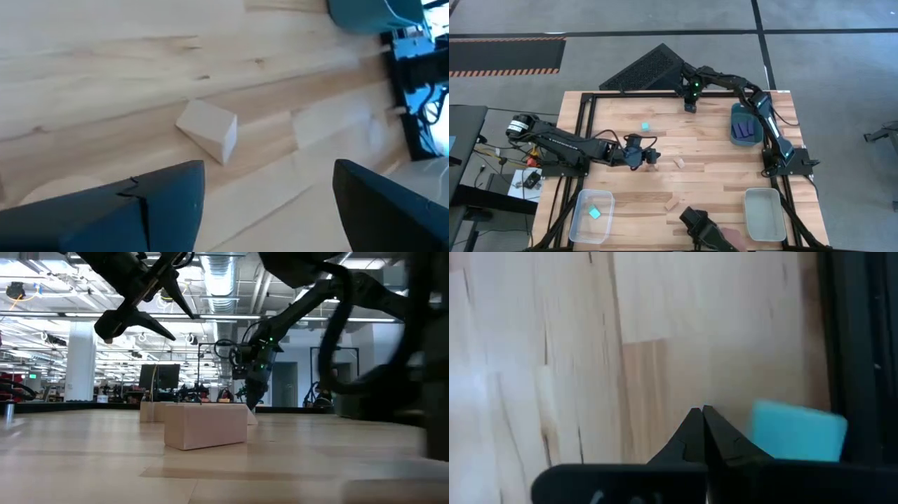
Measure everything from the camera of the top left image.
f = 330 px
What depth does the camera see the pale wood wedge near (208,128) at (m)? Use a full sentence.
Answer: The pale wood wedge near (208,128) sits 0.26 m from the camera.
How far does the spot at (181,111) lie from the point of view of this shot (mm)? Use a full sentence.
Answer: In camera coordinates, the spot at (181,111) has a depth of 263 mm.
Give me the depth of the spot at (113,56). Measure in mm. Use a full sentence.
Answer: Along the camera's viewing axis, the spot at (113,56) is 233 mm out.
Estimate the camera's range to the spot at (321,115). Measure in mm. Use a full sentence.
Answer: Looking through the camera, the spot at (321,115) is about 391 mm away.
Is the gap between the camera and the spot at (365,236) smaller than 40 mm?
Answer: No.
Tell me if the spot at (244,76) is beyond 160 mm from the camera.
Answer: Yes.
